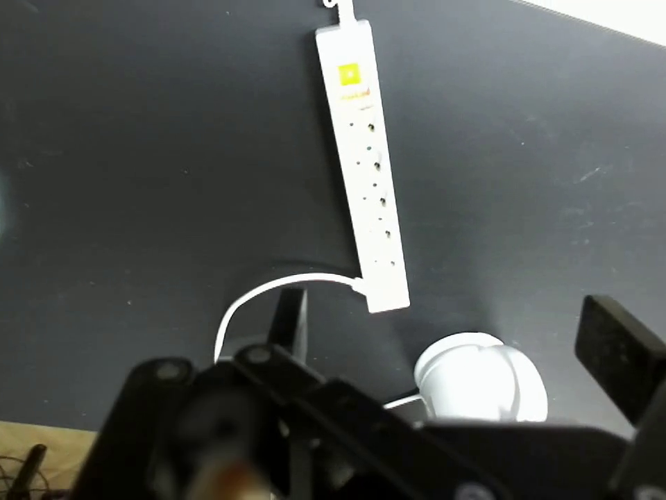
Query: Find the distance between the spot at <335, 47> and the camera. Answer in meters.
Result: 0.462 m
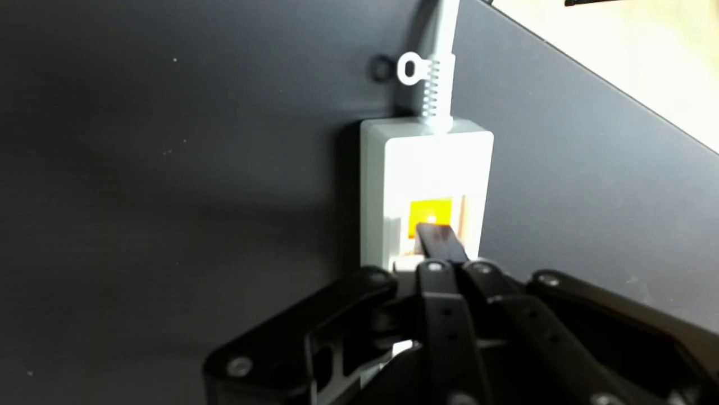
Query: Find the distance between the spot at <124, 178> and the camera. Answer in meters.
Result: 0.178 m
